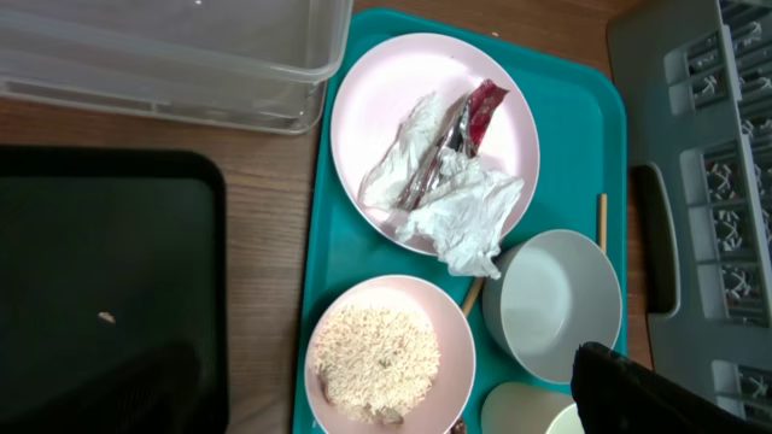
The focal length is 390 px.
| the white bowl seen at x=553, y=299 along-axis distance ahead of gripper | 8.4 in |
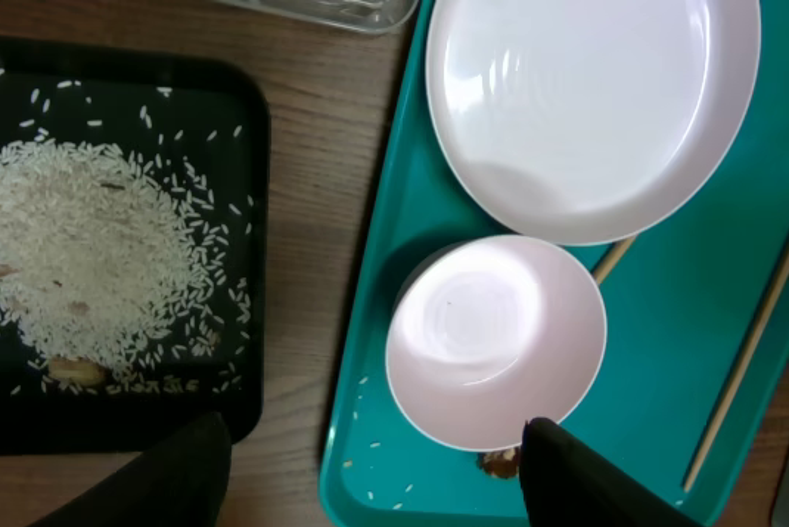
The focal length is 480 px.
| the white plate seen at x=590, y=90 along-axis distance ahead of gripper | 8.3 in |
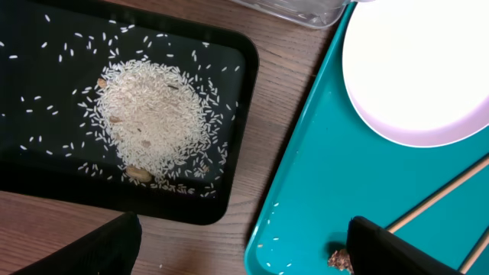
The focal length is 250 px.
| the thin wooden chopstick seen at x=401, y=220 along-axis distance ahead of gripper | 6.0 in |
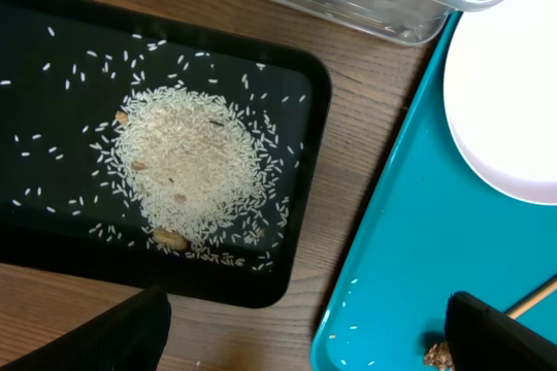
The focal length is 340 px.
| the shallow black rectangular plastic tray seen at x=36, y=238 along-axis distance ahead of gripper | 6.0 in |
